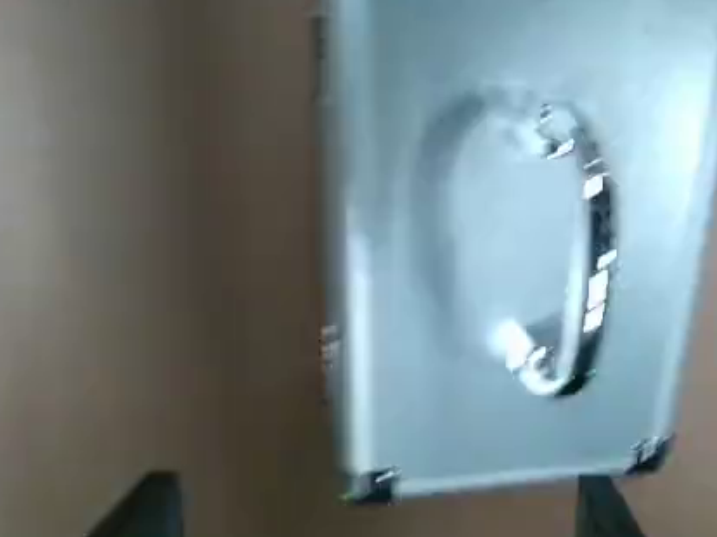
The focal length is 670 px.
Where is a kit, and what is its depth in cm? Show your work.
Location: (529, 187)
Opposite edges: (323, 192), (711, 214)
Apparent size = √((711 - 323)² + (214 - 192)²) = 389 px
Real size ≈ 15.9 cm
Distance = focal length · real size / apparent size = 670 · 15.9 / 389 = 27.4 cm
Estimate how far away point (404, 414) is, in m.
0.29
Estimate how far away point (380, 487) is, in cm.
30.1
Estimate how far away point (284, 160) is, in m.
0.39
